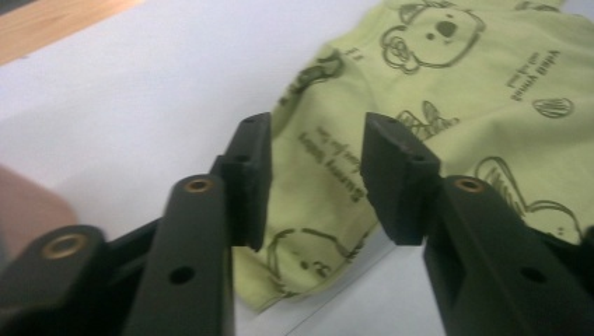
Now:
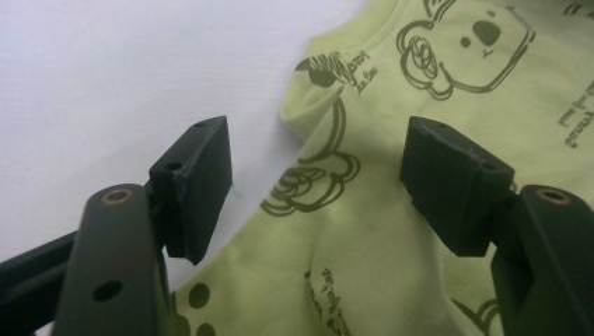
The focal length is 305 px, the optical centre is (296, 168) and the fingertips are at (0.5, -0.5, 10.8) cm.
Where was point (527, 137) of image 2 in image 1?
[478, 95]
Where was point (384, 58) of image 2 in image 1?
[370, 51]
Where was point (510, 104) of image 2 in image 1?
[465, 74]
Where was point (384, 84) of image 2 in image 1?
[369, 66]
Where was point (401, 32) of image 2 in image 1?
[383, 35]
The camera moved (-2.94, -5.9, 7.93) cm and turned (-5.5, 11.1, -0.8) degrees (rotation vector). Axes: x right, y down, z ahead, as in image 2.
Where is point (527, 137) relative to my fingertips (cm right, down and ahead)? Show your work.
In image 1: (478, 95)
Lens distortion: small
Corrected for the turn = (478, 95) rotated by (5.5, -11.1, 0.8) degrees = (410, 73)
Disparity in x = 410 - 527 = -117 px
Pixels from centre = 410 - 296 = 114 px
Depth = (focal length * move right - pixels from centre * move ahead) / disparity = (305 * (-2.94) - 114 * 7.93) / (-117) = (-896.7 - 904.02) / (-117) = -1800.72 / (-117) = 15.4 cm
Right of the camera: about 11.8 cm
Down from the camera: about -1.5 cm
Offset = (right, down, depth) - fingertips = (11.8, -1.5, 15.4) - (0.5, -0.5, 10.8) = (11.3, -1.0, 4.6) cm
Would closing now pinch that exact spot? no
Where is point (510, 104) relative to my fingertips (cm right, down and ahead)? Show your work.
In image 1: (465, 74)
Lens distortion: small
Corrected for the turn = (465, 74) rotated by (5.5, -11.1, 0.8) degrees = (400, 52)
Disparity in x = 400 - 510 = -110 px
Pixels from centre = 400 - 296 = 104 px
Depth = (focal length * move right - pixels from centre * move ahead) / disparity = (305 * (-2.94) - 104 * 7.93) / (-110) = (-896.7 - 824.72) / (-110) = -1721.42 / (-110) = 15.6 cm
Right of the camera: about 11.1 cm
Down from the camera: about -3.3 cm
Offset = (right, down, depth) - fingertips = (11.1, -3.3, 15.6) - (0.5, -0.5, 10.8) = (10.6, -2.8, 4.8) cm
Would closing now pinch that exact spot? no
